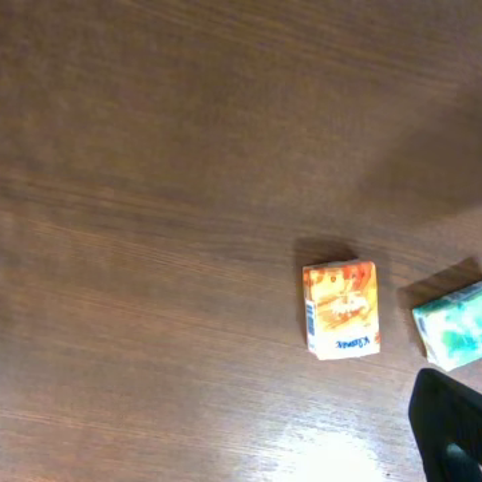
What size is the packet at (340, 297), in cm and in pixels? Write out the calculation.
Physical size ≈ 7.8 cm
Opposite edges: (338, 262), (346, 357)
Size in pixels = √((346 - 338)² + (357 - 262)²) = 95 px
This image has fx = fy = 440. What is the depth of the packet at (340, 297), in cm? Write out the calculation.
Distance from the camera = focal length × physical size / size in pixels = 440 × 7.8 / 95 = 36.1 cm
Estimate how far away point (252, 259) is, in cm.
36.4
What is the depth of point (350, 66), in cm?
35.5
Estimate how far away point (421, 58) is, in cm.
35.9
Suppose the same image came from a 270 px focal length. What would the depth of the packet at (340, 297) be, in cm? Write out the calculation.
Distance from the camera = focal length × physical size / size in pixels = 270 × 7.8 / 95 = 22.2 cm
